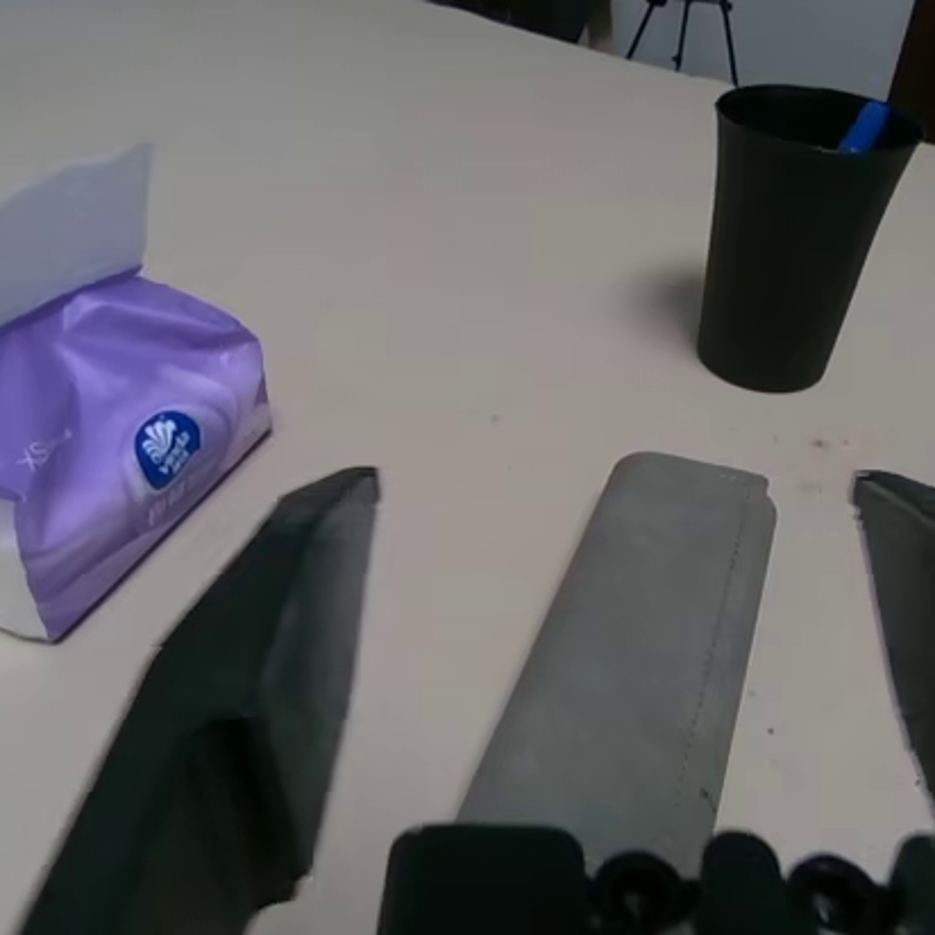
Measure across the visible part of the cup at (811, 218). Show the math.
True size: about 12.9 cm
Edge pixels: (797, 389), (823, 88)
Apparent size = sqrt((823 - 797)^2 + (389 - 88)^2) = 302 px
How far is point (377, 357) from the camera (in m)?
0.399
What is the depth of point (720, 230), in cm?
36.8
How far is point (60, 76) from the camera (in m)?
0.709
